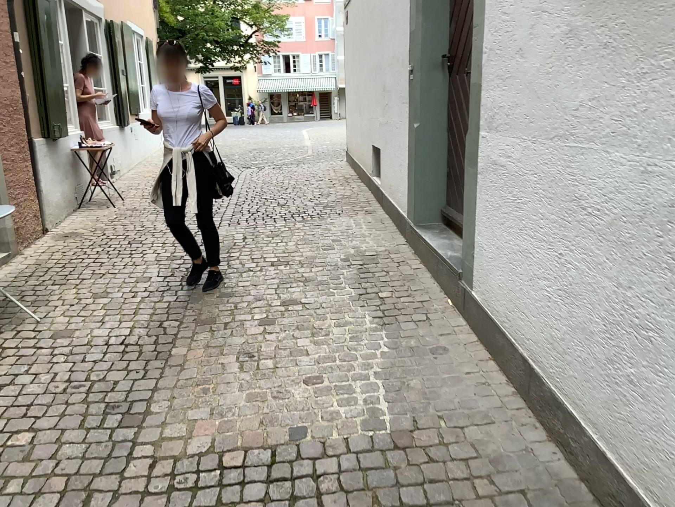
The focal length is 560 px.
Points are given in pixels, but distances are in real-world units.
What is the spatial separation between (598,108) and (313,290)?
2.34 metres

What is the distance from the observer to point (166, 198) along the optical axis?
12.5 ft

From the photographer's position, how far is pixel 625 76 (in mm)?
1611

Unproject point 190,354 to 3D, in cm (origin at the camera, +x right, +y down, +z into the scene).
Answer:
(-76, 53, 299)

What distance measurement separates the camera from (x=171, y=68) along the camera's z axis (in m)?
3.66

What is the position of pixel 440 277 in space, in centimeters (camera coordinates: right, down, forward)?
(71, 15, 369)

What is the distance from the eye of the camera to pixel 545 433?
2193mm

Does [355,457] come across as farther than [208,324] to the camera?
No

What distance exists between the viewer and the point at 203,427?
7.75 feet

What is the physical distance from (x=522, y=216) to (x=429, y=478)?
1.12m

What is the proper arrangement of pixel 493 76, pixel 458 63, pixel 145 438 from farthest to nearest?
pixel 458 63, pixel 493 76, pixel 145 438

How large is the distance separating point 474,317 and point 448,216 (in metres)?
1.49

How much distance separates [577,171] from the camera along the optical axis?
1.90m

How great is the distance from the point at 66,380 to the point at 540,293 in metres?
2.25

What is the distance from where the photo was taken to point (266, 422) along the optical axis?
2373mm

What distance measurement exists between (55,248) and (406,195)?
10.1 ft

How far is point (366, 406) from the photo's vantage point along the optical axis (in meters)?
2.44

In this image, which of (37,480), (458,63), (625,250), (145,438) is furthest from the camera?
(458,63)

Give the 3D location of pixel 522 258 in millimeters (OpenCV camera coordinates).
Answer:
(812, 21, 2398)

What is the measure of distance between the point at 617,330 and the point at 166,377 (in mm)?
2029

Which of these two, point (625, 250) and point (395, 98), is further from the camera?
point (395, 98)

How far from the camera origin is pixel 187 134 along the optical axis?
3678mm

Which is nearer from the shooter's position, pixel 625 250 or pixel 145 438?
pixel 625 250
